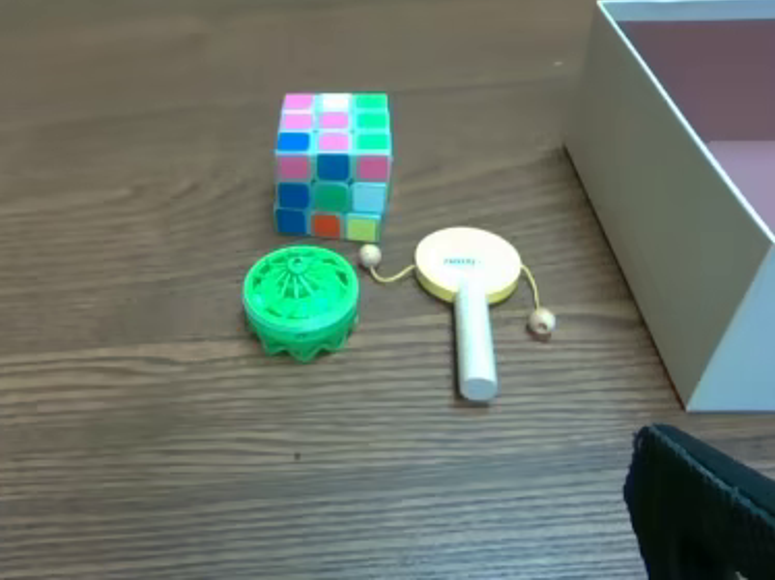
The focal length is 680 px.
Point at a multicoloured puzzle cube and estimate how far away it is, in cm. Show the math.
Pixel: (332, 143)
Edges: (334, 94), (334, 237)
Span in pixels = 237 − 94 = 143 px
Actual span ≈ 7.5 cm
Distance from the camera = focal length × actual span ÷ span in pixels = 680 × 7.5 ÷ 143 = 35.7 cm
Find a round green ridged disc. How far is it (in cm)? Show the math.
Pixel: (299, 286)
Edges: (300, 245), (300, 359)
Span in pixels = 359 − 245 = 114 px
Actual span ≈ 5.5 cm
Distance from the camera = focal length × actual span ÷ span in pixels = 680 × 5.5 ÷ 114 = 32.8 cm
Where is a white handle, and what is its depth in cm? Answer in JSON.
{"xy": [471, 299], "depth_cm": 30.6}
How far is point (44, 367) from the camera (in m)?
0.30
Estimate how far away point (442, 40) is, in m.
0.53
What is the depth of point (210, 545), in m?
0.24
